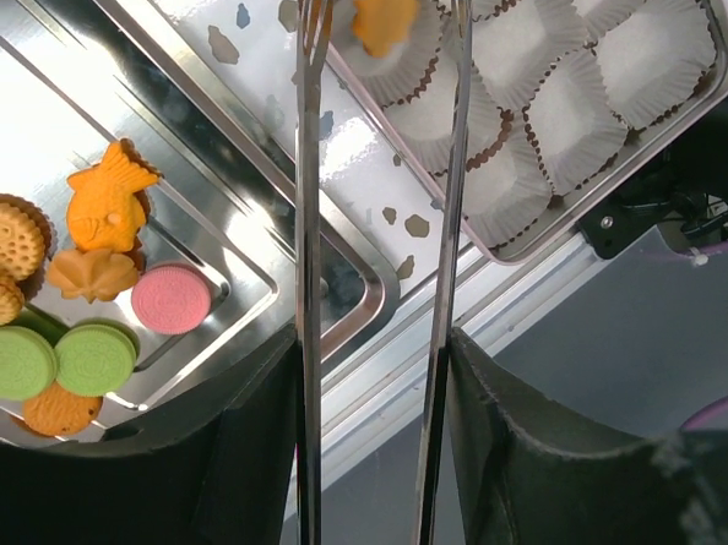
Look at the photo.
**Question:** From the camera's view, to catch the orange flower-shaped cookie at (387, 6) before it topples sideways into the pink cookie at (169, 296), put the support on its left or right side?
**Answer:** Left

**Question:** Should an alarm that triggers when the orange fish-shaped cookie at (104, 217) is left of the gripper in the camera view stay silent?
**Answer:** No

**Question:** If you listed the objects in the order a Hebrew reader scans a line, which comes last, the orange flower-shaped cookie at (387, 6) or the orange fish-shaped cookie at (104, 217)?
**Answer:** The orange fish-shaped cookie

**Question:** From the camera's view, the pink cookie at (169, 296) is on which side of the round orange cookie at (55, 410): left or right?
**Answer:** Right

